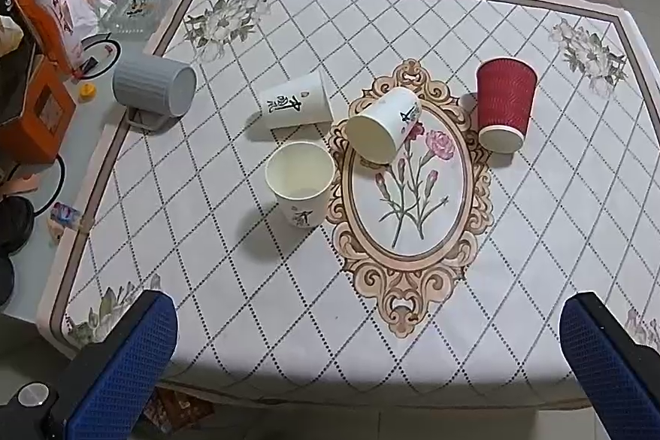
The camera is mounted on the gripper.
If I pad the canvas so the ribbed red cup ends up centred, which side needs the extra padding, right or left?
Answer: Right.
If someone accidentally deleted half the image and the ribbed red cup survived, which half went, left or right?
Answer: Left.
